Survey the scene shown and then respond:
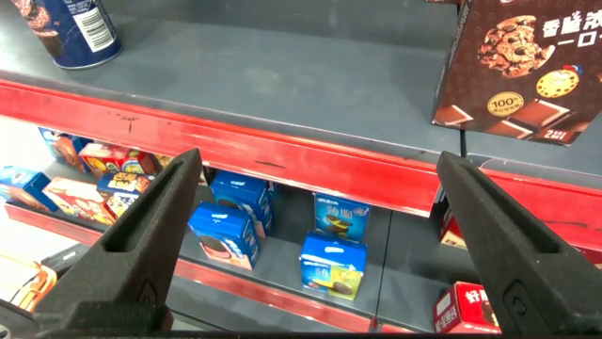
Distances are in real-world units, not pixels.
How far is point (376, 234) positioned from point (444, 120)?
42.4 centimetres

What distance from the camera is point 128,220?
0.08 metres

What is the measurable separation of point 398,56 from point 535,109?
13.9cm

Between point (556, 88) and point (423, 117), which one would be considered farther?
point (423, 117)

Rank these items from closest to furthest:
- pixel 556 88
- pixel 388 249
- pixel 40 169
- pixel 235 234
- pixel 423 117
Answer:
pixel 556 88 < pixel 423 117 < pixel 235 234 < pixel 388 249 < pixel 40 169

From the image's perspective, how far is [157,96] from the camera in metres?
0.27

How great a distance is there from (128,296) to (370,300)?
0.53m

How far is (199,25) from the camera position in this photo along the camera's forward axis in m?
0.36

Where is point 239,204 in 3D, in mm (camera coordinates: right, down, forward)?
(-106, 63, 538)

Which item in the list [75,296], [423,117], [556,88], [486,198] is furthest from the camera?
[423,117]

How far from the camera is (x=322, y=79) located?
0.28m

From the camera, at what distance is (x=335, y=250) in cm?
46.5

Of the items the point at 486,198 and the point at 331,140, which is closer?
the point at 486,198

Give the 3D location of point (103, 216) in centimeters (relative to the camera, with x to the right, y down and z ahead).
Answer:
(-40.0, 9.7, 62.4)

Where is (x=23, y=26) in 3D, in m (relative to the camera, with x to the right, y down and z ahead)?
(-0.338, -0.173, 0.374)

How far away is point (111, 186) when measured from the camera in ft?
1.73

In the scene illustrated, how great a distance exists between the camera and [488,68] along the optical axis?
0.18 m

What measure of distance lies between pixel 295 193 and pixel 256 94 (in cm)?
42.9

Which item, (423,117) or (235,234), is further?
(235,234)

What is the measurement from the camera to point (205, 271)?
58.8 cm

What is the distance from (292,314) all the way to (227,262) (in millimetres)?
158

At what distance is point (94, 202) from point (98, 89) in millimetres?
399

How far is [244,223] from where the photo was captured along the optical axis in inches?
19.84
